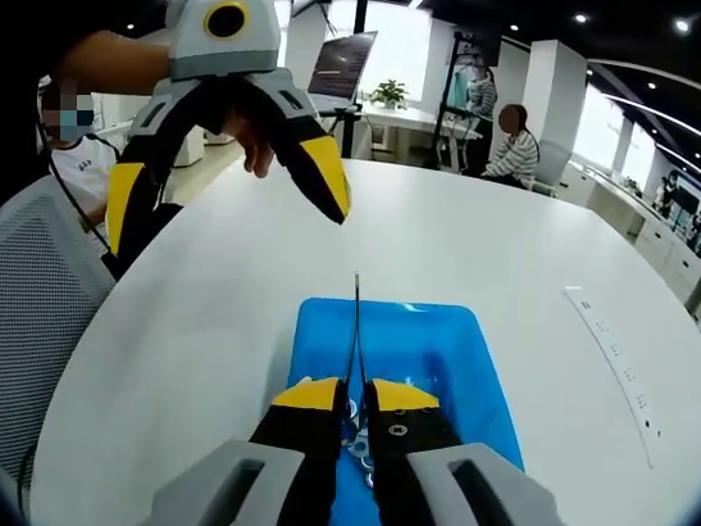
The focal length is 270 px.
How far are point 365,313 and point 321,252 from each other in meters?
0.147

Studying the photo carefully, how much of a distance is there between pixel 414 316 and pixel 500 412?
90mm

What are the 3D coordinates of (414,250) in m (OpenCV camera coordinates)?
(0.081, -0.015, 0.334)

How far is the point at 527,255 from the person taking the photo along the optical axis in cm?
35.9

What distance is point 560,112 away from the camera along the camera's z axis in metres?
2.550

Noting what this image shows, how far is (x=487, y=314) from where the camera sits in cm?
25.2

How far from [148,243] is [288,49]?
3.942 m

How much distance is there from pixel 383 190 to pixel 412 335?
353 millimetres

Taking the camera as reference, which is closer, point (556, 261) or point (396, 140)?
point (556, 261)

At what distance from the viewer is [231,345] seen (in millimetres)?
196

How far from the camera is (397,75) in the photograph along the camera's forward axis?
331.2 centimetres

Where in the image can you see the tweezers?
(356, 317)

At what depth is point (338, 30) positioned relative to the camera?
283.3cm

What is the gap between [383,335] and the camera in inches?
7.60

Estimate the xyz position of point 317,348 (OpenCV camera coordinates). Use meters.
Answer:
(-0.025, 0.063, 0.192)

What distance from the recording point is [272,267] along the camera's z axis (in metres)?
0.280

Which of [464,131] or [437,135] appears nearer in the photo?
[437,135]
